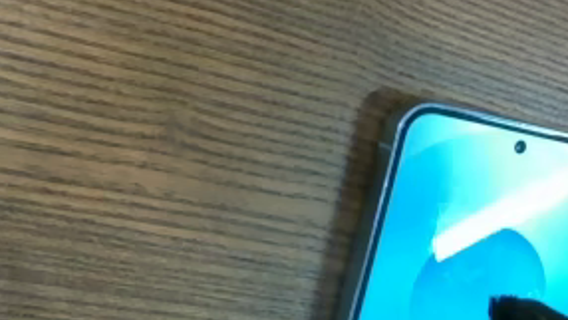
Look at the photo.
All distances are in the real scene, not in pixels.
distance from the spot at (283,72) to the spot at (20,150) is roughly 61 mm
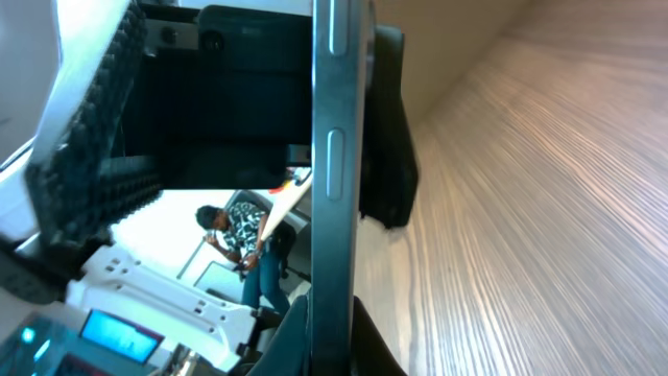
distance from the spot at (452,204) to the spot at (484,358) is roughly 227 mm
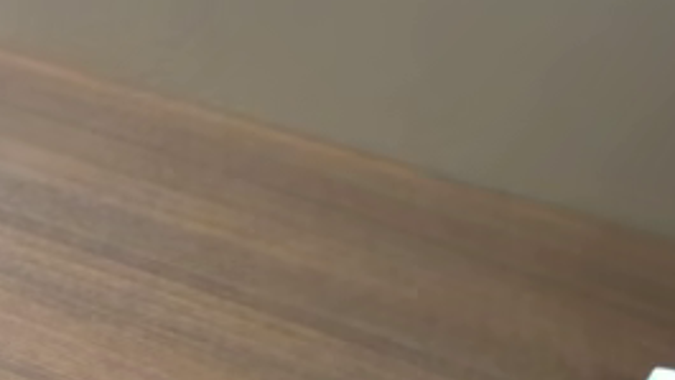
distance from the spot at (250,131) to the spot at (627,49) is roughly 266 mm
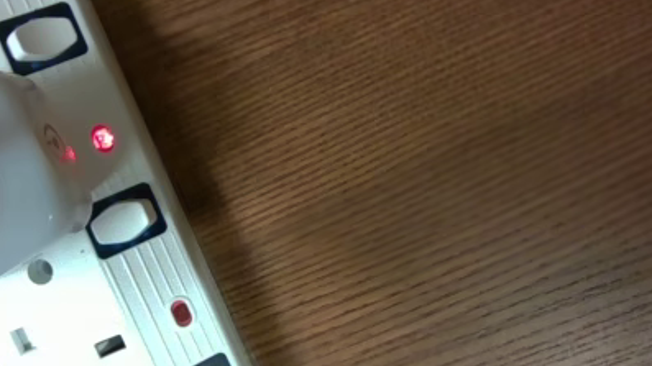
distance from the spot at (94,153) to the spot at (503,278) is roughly 129 mm
